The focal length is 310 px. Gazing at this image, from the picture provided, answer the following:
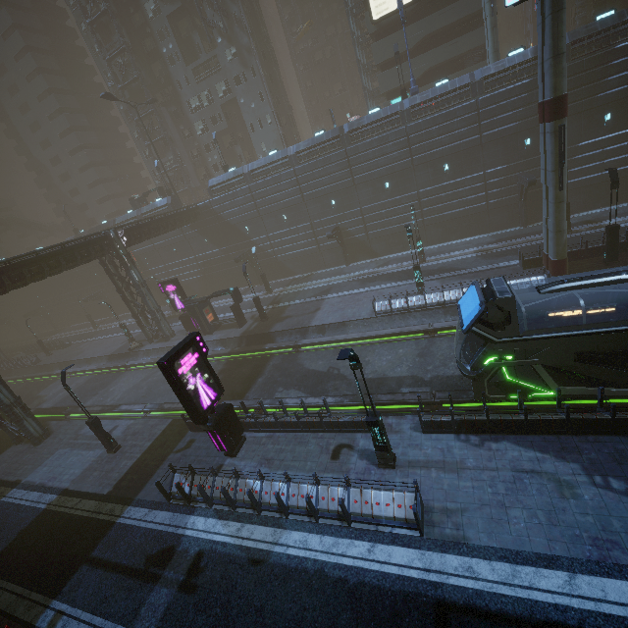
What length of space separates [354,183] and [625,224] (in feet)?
74.5

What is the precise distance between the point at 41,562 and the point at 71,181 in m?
70.7

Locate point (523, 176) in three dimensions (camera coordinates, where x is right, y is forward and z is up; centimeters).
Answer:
(1790, 2683, 1178)

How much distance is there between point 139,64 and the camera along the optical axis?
4606 cm

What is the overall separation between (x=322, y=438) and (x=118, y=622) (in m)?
9.02

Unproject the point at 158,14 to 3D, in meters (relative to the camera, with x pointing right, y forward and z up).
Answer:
(-21.67, 43.75, 41.77)

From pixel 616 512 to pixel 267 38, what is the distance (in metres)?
62.1

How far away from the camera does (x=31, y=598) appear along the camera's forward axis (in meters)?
11.9

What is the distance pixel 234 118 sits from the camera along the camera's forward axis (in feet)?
164

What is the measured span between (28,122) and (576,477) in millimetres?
87807

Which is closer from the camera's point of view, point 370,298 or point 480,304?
point 480,304

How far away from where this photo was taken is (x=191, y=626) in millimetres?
9391

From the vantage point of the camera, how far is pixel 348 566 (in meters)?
9.48

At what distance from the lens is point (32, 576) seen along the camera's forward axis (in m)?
12.7

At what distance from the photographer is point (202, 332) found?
31.5 metres

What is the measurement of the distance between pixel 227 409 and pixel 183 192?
51827mm

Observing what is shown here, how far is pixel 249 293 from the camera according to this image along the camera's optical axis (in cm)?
3991

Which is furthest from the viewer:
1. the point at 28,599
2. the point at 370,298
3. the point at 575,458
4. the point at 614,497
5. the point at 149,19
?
the point at 149,19

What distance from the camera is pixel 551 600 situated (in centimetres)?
751

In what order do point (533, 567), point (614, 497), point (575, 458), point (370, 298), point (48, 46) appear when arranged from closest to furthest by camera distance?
point (533, 567) → point (614, 497) → point (575, 458) → point (370, 298) → point (48, 46)

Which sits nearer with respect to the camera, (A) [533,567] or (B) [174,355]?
(A) [533,567]

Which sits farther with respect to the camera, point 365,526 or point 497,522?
point 365,526

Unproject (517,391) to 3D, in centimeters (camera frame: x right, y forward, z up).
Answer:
(759, 1170, -287)
